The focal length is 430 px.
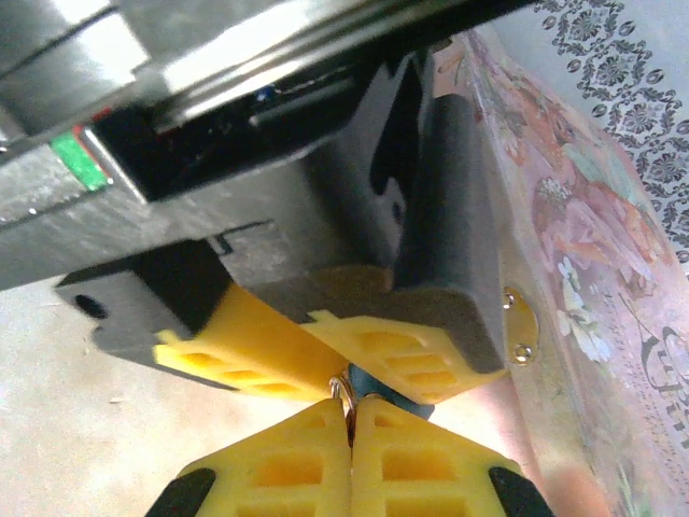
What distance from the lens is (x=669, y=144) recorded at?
43.2cm

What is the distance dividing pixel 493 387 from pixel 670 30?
48.1cm

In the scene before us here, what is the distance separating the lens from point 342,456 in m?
0.07

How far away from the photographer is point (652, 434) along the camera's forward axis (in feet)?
0.43

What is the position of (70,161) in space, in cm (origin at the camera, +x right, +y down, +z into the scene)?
(-2.8, -1.0, 4.2)

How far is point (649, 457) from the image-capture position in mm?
124

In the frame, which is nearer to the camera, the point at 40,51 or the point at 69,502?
the point at 40,51

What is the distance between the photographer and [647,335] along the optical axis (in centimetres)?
16.3

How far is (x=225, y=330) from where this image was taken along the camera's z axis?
0.242 feet

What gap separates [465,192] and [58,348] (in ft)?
0.39

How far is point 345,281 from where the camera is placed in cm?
4.8

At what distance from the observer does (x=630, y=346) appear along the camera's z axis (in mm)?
148

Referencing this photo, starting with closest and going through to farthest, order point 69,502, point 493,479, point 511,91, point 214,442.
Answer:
point 493,479, point 69,502, point 214,442, point 511,91

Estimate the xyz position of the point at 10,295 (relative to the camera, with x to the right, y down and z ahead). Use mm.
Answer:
(-92, 9, 116)

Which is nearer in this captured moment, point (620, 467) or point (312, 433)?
point (312, 433)

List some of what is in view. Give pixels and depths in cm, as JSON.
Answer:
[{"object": "key", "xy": [343, 394], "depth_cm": 9.3}, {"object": "blue padlock", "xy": [389, 394], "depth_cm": 9.5}]

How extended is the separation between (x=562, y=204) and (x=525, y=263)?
54 millimetres
